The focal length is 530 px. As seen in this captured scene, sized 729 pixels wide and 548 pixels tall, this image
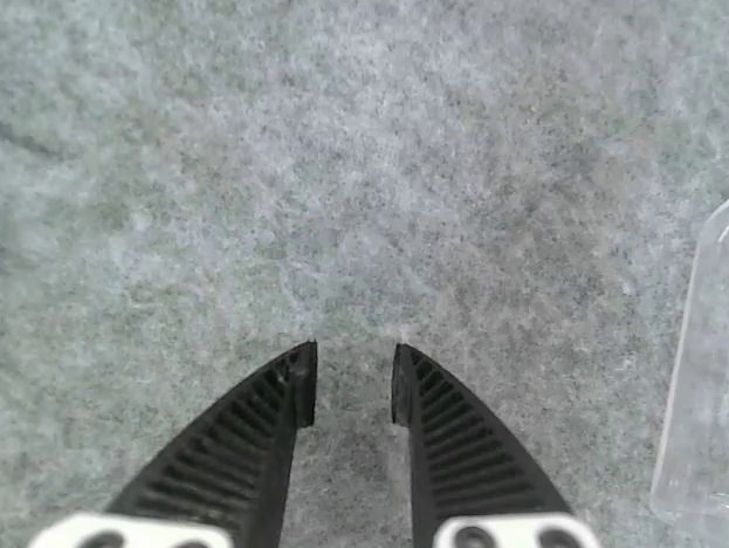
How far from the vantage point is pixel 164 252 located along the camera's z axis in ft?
0.480

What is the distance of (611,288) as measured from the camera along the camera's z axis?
6.77 inches

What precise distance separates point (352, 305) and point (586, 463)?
91 millimetres

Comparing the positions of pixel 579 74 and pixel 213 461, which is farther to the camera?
pixel 579 74

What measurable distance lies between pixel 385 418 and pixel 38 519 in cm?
9.5

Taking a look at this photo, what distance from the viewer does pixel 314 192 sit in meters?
0.155

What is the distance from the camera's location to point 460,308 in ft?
0.533

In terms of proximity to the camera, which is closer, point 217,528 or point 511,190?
point 217,528

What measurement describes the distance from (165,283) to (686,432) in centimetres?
17.3

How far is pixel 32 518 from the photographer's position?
137mm

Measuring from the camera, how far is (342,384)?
0.507ft

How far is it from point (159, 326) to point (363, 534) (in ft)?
0.273

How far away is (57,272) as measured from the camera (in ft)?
0.462

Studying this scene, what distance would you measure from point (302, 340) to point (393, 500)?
5.5cm

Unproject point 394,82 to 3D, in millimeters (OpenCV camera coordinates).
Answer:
(9, -59, 162)

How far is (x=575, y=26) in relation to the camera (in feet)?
0.571

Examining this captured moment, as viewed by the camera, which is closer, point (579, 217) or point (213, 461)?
point (213, 461)

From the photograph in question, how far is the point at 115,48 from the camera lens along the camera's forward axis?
147 millimetres

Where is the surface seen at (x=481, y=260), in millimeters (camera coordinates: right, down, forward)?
(37, -4, 164)

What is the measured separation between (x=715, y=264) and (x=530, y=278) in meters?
0.068

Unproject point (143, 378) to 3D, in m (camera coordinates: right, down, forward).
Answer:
(-0.060, 0.028, 0.144)
